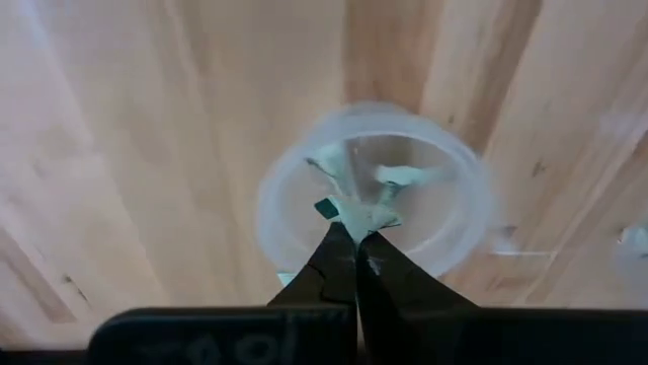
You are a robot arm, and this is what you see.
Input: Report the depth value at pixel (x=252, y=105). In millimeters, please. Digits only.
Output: 180
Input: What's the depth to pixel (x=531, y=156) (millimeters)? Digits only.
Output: 206
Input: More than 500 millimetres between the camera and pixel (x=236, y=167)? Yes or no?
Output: no
